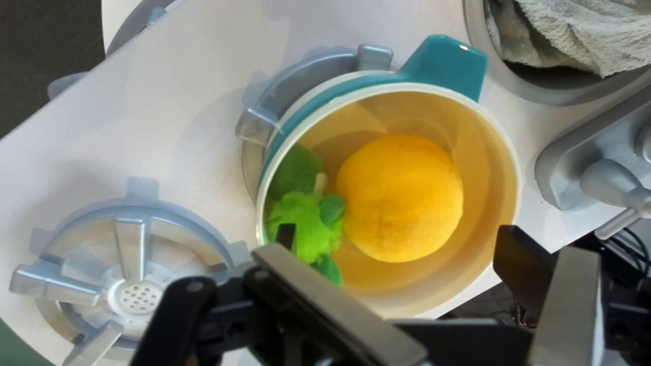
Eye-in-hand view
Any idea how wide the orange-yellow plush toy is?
about 5.6 cm
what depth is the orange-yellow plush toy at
about 17.0 cm
